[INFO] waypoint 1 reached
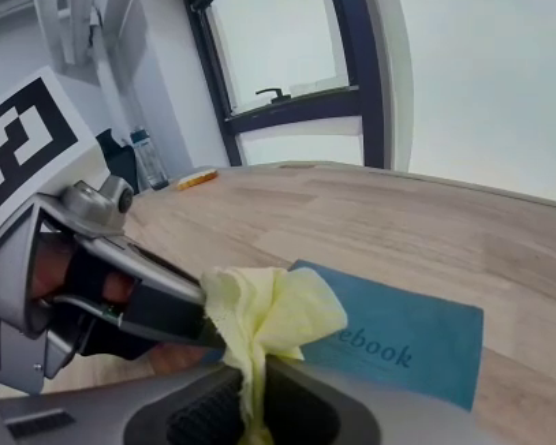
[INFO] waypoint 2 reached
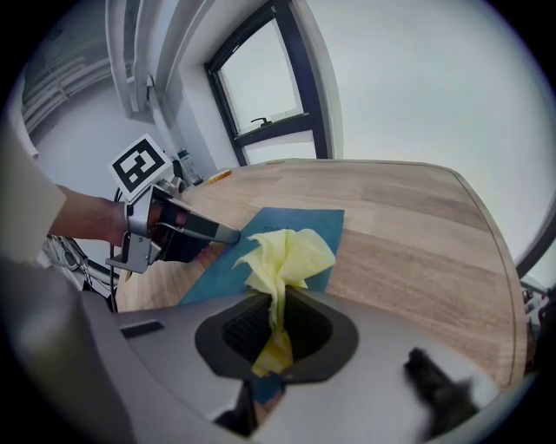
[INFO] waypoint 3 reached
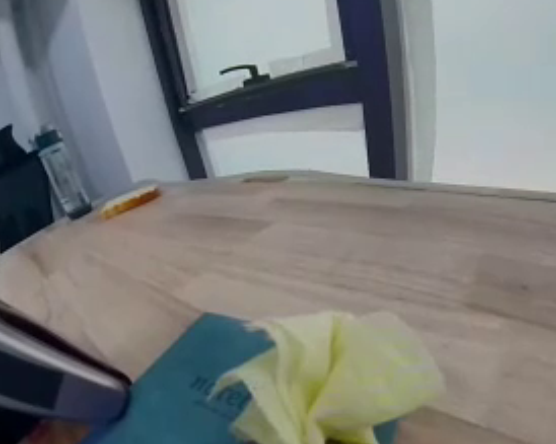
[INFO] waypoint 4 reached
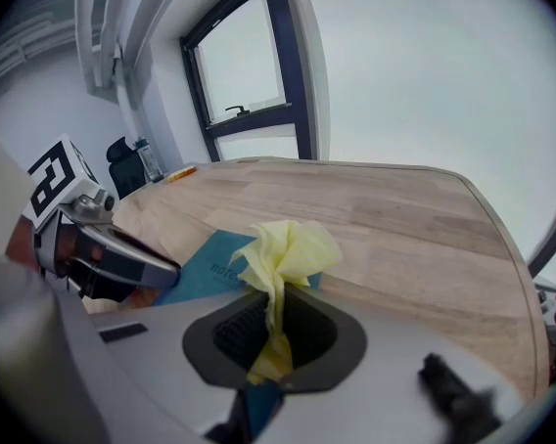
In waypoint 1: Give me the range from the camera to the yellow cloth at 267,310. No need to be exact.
The yellow cloth at 267,310 sits 4 in from the camera.
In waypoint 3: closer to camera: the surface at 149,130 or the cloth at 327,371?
In the depth comparison of the surface at 149,130 and the cloth at 327,371, the closer one is the cloth at 327,371.
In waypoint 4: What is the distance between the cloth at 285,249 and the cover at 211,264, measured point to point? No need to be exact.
The direct distance between the cloth at 285,249 and the cover at 211,264 works out to 4 in.
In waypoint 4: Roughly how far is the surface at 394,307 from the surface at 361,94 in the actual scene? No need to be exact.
The distance of the surface at 394,307 from the surface at 361,94 is about 31 in.
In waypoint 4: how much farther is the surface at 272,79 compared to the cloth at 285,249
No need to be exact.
The difference in camera distance, the surface at 272,79 minus the cloth at 285,249, is 20 in.
